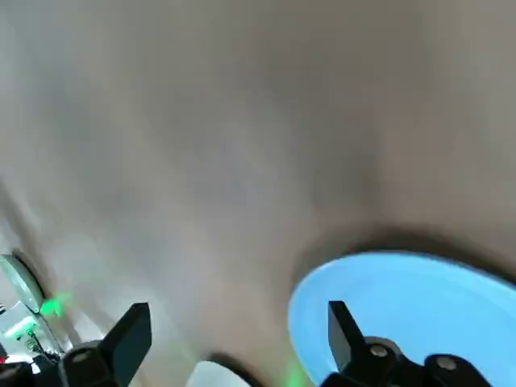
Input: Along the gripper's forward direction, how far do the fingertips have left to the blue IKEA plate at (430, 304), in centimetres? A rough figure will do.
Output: It's 4 cm.
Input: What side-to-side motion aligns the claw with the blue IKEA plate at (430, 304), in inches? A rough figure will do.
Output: From here, 5 in to the right.
